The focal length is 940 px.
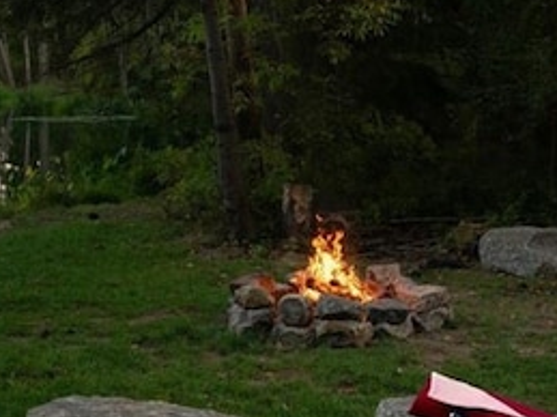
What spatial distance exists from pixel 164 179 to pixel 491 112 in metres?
4.73

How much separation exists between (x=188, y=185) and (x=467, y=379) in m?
6.54

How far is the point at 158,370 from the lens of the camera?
19.9 feet

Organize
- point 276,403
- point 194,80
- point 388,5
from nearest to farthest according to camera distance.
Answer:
point 276,403
point 388,5
point 194,80

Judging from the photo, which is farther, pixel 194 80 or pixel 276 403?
pixel 194 80

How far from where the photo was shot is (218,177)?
1107 cm

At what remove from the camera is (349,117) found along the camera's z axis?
11.5 m

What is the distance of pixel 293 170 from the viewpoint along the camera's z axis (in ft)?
36.7

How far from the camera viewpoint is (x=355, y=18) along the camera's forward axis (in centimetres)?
1045

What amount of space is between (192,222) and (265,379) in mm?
6067

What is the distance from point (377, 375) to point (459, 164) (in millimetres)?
5964

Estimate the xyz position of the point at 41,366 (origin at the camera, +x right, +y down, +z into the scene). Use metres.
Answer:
(-1.52, 1.01, 6.06)

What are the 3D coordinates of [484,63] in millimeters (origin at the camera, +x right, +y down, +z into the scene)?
(2281, -1621, 10611)

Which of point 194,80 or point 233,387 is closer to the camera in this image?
point 233,387

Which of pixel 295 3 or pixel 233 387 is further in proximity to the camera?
pixel 295 3

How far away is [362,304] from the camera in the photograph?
23.5 ft

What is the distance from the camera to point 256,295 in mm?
7144

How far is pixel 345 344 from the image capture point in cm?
686

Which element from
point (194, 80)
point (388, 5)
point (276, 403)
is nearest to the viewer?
point (276, 403)

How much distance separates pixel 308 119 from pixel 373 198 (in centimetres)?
128

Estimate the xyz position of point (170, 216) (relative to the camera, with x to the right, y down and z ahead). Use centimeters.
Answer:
(-143, 9, 1246)

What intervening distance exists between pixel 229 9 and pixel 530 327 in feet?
19.7

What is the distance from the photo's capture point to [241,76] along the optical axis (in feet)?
37.5
